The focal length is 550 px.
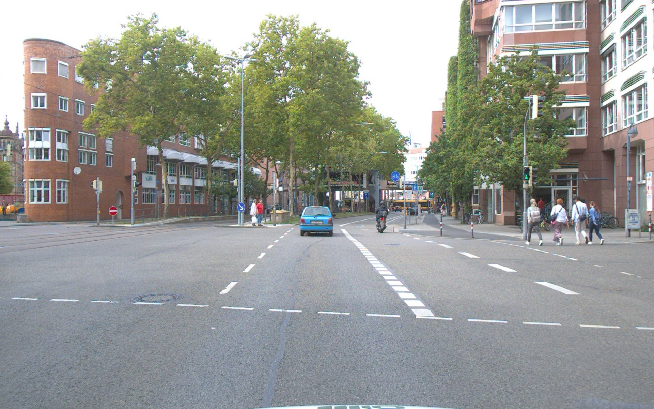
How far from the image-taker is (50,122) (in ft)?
183

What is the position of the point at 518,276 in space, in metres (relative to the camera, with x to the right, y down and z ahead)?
(3.88, 1.49, 11.48)

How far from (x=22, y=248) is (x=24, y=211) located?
54.1 metres

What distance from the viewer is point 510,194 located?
1555 inches

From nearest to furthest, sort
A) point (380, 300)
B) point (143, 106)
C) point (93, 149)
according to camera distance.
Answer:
point (380, 300)
point (143, 106)
point (93, 149)

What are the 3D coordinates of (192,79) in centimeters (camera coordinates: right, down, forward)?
(-1185, -985, 4666)

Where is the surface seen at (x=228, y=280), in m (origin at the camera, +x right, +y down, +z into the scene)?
(-1.98, 1.45, 10.53)

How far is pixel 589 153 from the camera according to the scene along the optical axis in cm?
3879

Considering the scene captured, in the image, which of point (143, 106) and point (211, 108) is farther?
point (211, 108)

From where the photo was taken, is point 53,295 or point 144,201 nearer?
point 53,295

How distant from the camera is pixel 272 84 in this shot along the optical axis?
147 feet

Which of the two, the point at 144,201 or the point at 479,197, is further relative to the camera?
the point at 144,201

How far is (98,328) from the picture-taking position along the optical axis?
658cm

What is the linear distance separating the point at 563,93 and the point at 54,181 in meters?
48.2

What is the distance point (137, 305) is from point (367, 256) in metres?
8.33

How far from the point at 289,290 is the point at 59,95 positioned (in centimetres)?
5565

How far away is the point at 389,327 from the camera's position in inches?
267

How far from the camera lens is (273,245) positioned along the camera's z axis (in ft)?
61.3

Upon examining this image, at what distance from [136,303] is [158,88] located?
3912 cm

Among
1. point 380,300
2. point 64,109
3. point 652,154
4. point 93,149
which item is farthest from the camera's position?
point 93,149

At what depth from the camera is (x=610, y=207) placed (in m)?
38.4

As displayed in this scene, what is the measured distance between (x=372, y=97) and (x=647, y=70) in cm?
2847

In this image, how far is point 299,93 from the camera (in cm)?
4558
